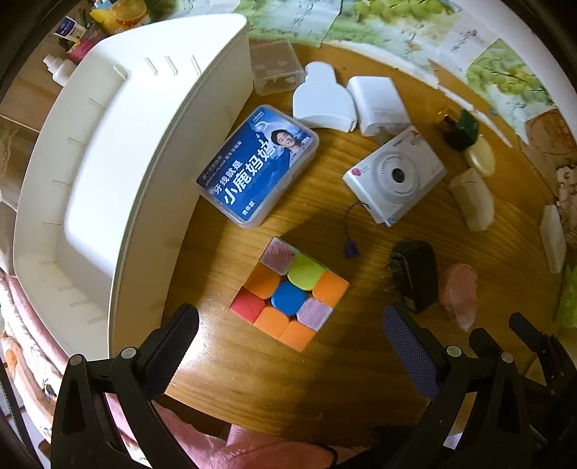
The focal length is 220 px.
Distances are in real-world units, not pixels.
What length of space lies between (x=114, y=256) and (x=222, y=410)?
7.98 inches

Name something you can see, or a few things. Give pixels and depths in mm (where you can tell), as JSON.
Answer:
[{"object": "large white bin", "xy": [119, 173], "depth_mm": 184}, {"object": "blue floss box", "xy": [257, 166], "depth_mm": 148}, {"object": "clear case", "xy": [276, 67]}, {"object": "colourful puzzle cube", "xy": [289, 293], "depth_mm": 127}]

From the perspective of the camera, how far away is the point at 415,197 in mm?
158

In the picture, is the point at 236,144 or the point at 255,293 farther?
the point at 236,144

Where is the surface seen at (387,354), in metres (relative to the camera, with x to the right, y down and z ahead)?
(0.095, 0.109, 0.178)

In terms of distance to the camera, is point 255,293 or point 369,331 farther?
point 369,331

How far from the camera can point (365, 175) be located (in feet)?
0.525

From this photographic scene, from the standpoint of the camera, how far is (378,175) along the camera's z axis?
6.17 inches

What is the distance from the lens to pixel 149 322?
0.521ft

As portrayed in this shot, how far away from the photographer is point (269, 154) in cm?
14.8

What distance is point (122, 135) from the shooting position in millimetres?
184

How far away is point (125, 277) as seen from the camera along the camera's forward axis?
0.111m

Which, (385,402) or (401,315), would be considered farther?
(385,402)

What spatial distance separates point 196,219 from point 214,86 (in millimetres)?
112

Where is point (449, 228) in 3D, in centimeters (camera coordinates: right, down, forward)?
(15.9, -1.3, 17.8)

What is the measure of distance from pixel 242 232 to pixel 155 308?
105 millimetres

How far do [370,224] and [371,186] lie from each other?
35 mm

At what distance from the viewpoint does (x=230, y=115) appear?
0.165 m
